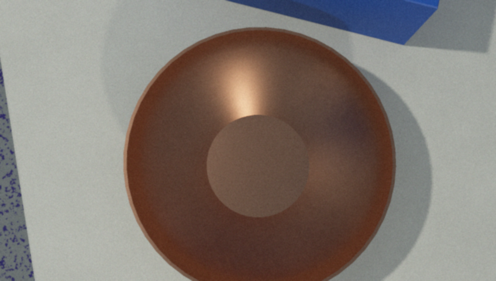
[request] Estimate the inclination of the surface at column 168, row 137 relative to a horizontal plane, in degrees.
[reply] 43
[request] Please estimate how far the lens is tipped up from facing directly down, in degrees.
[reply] 7
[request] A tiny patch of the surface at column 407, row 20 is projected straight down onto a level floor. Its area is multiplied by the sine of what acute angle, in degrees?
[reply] 0
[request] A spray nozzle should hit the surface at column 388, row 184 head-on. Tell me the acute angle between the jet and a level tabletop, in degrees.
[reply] 26
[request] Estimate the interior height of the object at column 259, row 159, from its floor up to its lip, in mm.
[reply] 48
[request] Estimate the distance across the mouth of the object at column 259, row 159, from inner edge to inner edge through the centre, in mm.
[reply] 168
